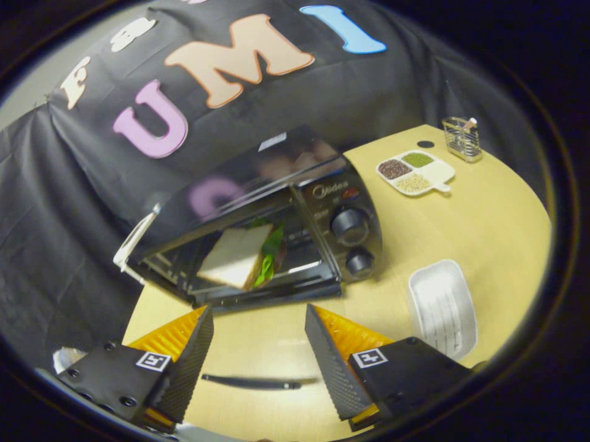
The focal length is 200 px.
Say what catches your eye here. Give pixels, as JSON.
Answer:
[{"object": "pale wooden bench", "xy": [479, 227]}, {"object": "small clear holder", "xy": [461, 139]}, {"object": "glass door", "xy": [258, 294]}, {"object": "empty white ribbed tray", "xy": [442, 306]}]

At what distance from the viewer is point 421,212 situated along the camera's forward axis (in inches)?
11.64

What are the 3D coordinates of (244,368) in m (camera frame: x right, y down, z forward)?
(-0.061, 0.245, 0.210)

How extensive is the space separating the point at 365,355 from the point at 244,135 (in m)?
0.636

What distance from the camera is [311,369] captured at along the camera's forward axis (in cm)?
18.6

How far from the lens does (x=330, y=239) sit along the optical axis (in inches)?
7.37

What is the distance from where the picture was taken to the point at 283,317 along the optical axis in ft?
0.854

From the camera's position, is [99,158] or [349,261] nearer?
[349,261]

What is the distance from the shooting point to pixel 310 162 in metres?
0.174

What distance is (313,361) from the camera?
0.194 meters

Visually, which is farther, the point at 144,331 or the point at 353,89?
the point at 353,89

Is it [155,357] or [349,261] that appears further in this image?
[349,261]

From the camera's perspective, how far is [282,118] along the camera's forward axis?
0.518 meters

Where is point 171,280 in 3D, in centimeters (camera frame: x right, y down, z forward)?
(-18.6, 10.4, 25.3)

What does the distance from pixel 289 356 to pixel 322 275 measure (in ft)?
0.442

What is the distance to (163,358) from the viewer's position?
0.171ft

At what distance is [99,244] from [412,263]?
3.496 ft

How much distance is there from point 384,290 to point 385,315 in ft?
0.131
